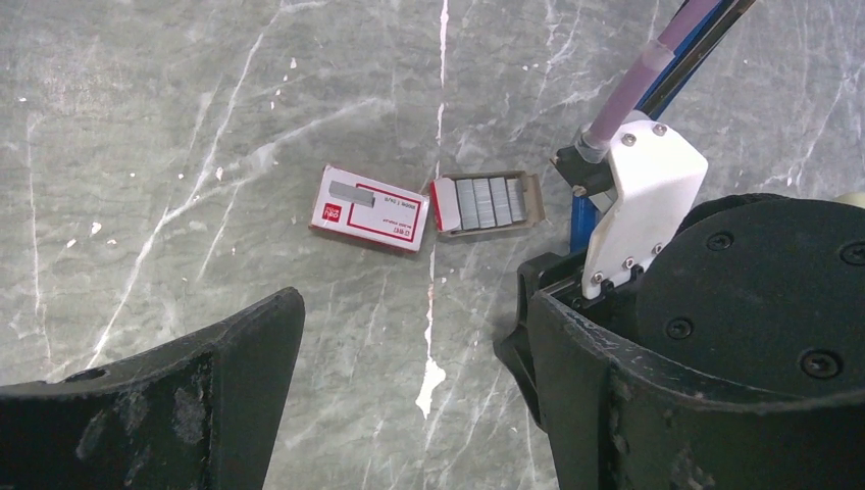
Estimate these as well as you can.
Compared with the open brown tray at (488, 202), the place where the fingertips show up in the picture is lower.
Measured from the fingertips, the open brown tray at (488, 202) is 18 cm away.
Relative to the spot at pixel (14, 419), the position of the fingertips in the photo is higher.
